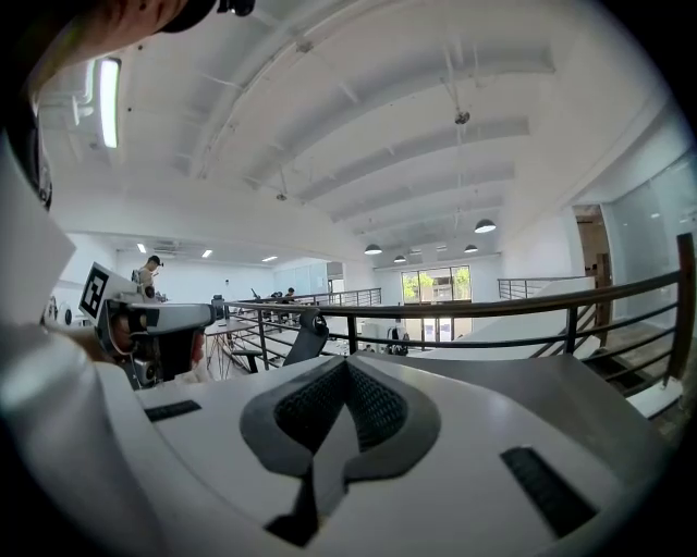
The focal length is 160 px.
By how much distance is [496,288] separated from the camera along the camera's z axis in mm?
5562

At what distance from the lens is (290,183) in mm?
3745

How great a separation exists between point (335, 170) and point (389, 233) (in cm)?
402.1

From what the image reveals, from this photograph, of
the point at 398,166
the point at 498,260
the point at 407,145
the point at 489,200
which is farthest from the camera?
the point at 498,260

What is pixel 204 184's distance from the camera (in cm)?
252.8

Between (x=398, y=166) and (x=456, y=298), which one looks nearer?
(x=398, y=166)

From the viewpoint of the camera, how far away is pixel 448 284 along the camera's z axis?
21.334 ft

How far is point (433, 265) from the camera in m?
6.686

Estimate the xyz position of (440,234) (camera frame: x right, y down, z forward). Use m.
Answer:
(4.027, -1.891, 6.493)

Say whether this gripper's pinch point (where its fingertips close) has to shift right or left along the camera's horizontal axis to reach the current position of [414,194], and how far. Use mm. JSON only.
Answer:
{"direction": "right", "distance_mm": 1906}

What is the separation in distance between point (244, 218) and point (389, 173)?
3625mm

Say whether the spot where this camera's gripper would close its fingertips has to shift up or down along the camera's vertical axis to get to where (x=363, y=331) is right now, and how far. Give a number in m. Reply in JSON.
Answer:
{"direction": "down", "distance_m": 2.775}

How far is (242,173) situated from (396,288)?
677.3 centimetres

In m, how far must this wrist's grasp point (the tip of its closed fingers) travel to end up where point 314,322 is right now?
1.045

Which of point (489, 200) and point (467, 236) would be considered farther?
point (467, 236)

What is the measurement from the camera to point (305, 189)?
4134 mm

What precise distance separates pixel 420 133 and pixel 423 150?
37.6 centimetres

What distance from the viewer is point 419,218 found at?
549.2cm

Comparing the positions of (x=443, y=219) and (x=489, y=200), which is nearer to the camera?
(x=489, y=200)

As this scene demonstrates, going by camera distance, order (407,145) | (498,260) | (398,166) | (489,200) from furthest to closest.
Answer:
(498,260), (489,200), (398,166), (407,145)

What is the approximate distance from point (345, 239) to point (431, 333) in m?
6.707

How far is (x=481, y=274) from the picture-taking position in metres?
5.877

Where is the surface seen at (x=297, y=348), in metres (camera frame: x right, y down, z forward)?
(-0.390, 0.556, 1.208)

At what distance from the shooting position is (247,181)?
319.8cm

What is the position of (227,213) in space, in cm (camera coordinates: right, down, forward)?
(-265.6, -141.8, 303.3)

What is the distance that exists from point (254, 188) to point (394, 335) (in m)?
8.518

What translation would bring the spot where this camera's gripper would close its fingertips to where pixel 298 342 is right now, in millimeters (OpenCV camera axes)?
(-390, 472, 1161)
